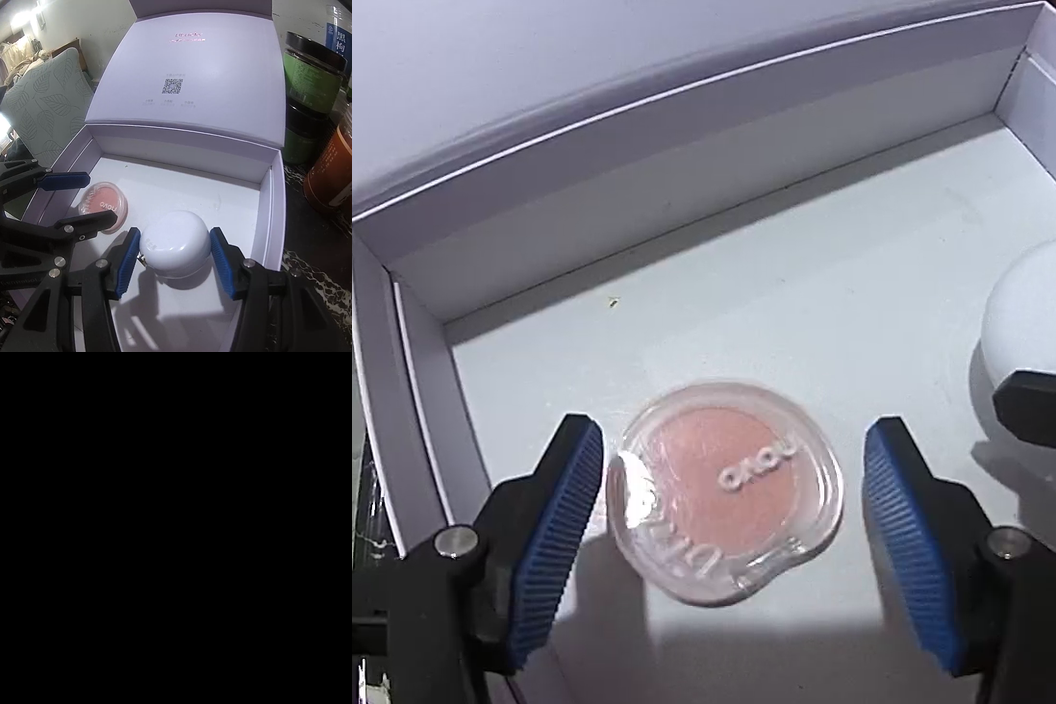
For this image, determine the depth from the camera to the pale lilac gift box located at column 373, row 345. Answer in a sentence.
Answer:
The pale lilac gift box located at column 373, row 345 appears at a camera distance of 11.4 centimetres.
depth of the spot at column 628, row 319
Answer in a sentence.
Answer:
The range from the camera to the spot at column 628, row 319 is 16.9 centimetres.
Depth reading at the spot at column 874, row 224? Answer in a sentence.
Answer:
The spot at column 874, row 224 lies at roughly 18.0 centimetres from the camera.
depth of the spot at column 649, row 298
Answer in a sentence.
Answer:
From the viewpoint of this photo, the spot at column 649, row 298 is 17.1 centimetres away.
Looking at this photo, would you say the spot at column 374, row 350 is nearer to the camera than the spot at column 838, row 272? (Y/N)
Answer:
Y
